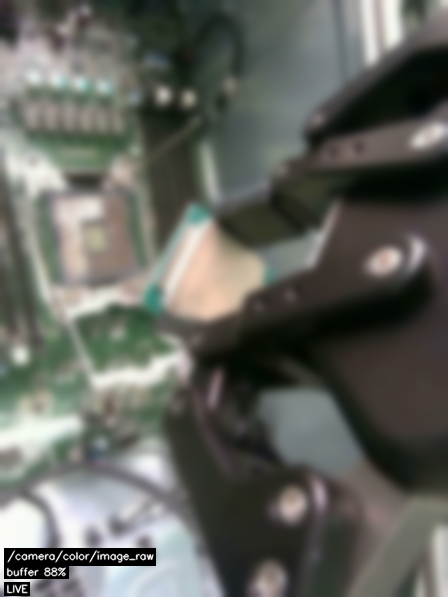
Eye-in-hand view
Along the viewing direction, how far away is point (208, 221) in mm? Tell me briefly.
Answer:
Looks like 149 mm.
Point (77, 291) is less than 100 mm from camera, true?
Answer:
Nope.
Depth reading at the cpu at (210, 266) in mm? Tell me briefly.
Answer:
Roughly 149 mm from the viewpoint.
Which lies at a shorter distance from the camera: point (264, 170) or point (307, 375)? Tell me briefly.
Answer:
Pretty sure it's point (307, 375).
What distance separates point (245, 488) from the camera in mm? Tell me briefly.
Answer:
Looks like 74 mm.
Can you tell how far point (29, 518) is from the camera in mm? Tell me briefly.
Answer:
226 mm from the camera.
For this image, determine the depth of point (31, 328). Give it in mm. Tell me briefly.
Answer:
Close to 215 mm.
